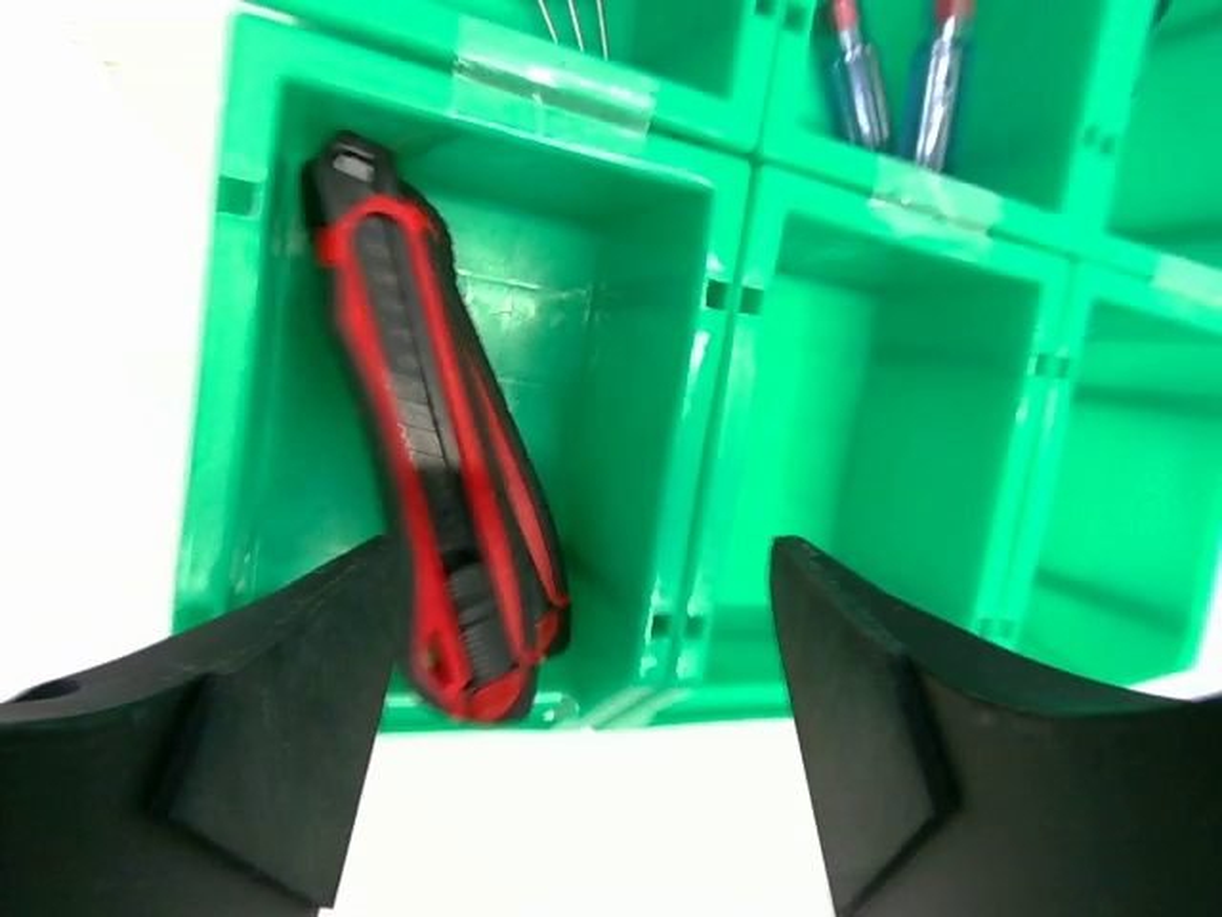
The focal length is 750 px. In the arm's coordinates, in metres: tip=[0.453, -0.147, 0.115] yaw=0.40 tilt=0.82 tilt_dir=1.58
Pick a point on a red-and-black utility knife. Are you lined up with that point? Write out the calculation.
Red-and-black utility knife: at (438, 440)
Where the gripper would land if lowered straight down: (515, 502)
Error right in the picture ≈ -0.021 m
Error up in the picture ≈ 0.019 m
Picture right, in the arm's axes = (cos(yaw), sin(yaw)) = (cos(0.40), sin(0.40)) = (0.921, 0.389)
Picture up, in the arm's axes = (-sin(yaw), cos(yaw)) = (-0.389, 0.921)
Move = error right × picture right + error up × picture up = -0.021 × (0.921, 0.389) + 0.019 × (-0.389, 0.921) = (-0.027, 0.009) m
Target = tip + move = (0.453, -0.147) + (-0.027, 0.009) = (0.426, -0.138) m
Distance to move = √((-0.027)² + 0.009²) = 0.028 m
Lined up (within 0.02 m)? 0.028 ≥ 0.02, so no
